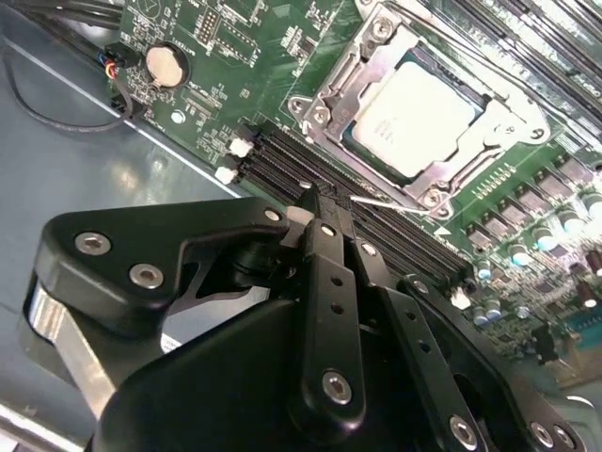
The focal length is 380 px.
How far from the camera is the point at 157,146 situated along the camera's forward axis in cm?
21.2

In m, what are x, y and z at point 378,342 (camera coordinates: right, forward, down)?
(0.019, 0.089, 0.028)

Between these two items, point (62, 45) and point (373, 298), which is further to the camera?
point (62, 45)

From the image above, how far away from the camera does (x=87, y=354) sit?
6.4cm

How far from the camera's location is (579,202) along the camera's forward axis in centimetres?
17.4

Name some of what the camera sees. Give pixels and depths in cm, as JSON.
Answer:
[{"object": "pale silver square cpu", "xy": [419, 117], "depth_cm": 16.4}, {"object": "green motherboard", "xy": [236, 56], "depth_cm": 17.9}, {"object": "thin silver cpu cover", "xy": [353, 71], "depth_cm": 16.3}]

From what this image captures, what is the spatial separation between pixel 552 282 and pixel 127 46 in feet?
0.855

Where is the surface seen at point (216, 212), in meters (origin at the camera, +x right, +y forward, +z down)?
(-0.022, 0.098, -0.003)

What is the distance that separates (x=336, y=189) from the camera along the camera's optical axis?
16.2cm

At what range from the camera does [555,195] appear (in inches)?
6.86

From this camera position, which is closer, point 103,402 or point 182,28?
point 103,402

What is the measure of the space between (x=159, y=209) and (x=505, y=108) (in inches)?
5.64

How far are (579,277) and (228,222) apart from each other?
0.198 m

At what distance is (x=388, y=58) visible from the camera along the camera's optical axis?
0.155 metres

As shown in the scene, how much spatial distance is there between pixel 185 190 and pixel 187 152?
30 mm

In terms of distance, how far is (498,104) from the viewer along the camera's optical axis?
0.504 feet

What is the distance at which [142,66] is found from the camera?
0.641 ft

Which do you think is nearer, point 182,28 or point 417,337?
point 417,337
